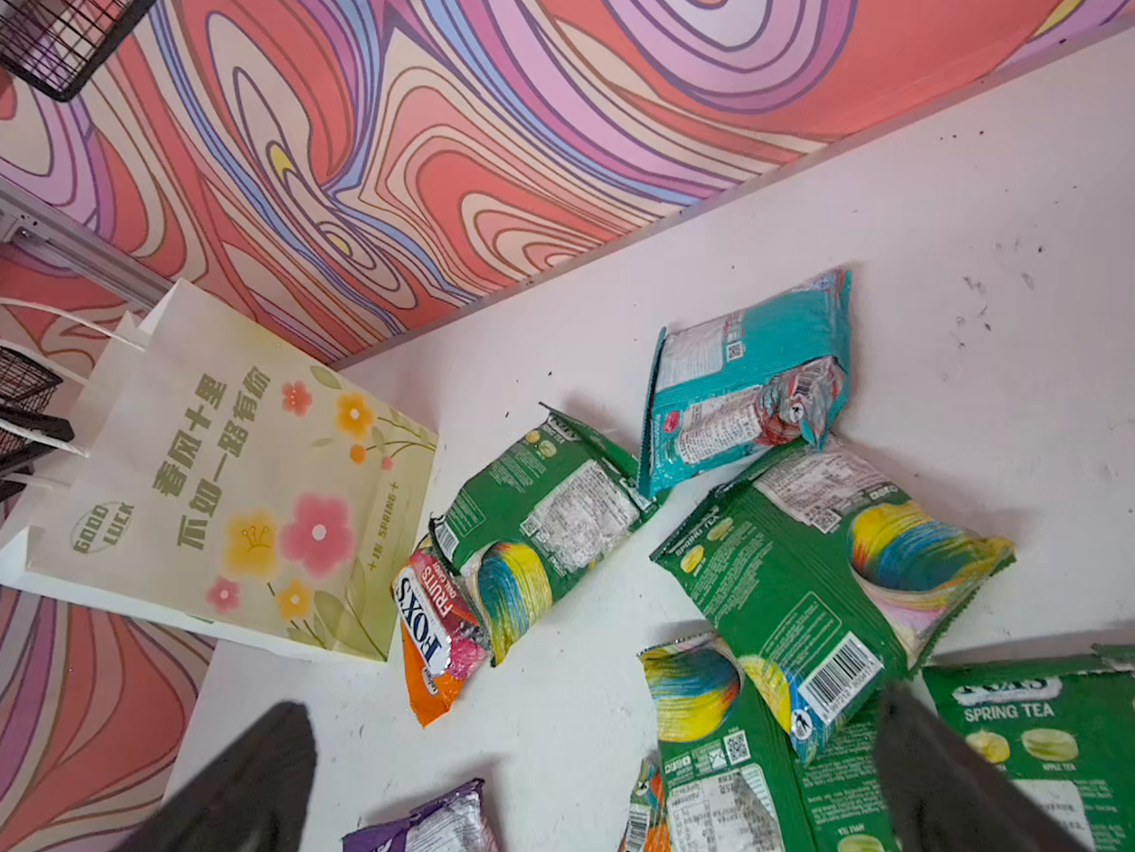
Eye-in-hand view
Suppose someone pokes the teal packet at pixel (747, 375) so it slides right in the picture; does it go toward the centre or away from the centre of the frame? away from the centre
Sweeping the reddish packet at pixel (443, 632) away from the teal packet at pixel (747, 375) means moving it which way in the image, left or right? left
